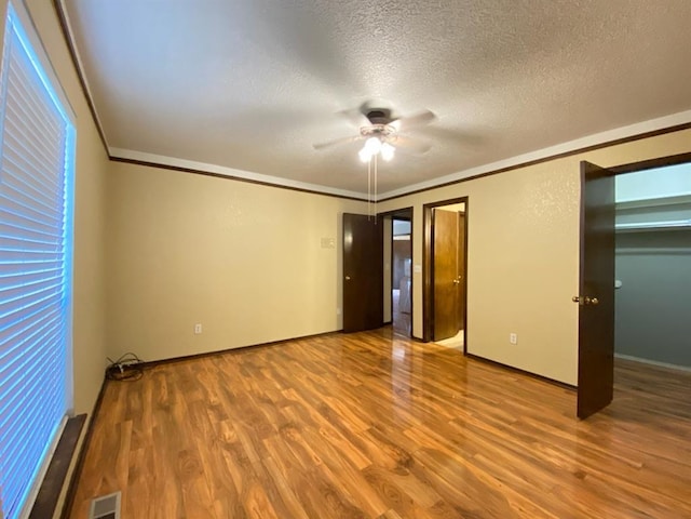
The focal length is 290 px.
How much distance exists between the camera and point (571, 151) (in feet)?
9.44

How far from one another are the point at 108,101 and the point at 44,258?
1495 millimetres

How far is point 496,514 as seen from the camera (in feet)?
4.79

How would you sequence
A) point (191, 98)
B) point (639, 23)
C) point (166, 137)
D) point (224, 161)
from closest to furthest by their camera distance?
point (639, 23) → point (191, 98) → point (166, 137) → point (224, 161)

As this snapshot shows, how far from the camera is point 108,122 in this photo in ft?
8.36

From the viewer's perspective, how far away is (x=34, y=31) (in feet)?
3.60

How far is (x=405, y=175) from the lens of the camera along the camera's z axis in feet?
13.5

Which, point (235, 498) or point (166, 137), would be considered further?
point (166, 137)

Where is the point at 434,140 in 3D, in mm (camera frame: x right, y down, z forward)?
(869, -1164, 2869)

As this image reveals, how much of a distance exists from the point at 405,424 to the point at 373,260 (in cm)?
323

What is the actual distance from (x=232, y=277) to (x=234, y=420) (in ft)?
6.52

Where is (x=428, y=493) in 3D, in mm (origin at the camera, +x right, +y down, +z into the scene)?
(446, 1261, 1586)

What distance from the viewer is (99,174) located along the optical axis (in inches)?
102

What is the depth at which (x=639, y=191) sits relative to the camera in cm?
350

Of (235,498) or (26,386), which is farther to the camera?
(235,498)

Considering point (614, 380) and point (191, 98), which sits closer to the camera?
point (191, 98)

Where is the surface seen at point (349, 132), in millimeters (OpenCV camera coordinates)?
(35, -1165, 2699)

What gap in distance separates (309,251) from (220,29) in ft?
10.8

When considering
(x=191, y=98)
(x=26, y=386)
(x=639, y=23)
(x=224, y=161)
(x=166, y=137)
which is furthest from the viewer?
(x=224, y=161)

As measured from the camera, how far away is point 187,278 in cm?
356

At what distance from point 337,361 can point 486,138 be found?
114 inches

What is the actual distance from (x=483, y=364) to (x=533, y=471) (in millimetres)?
1867

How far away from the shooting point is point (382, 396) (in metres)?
2.69
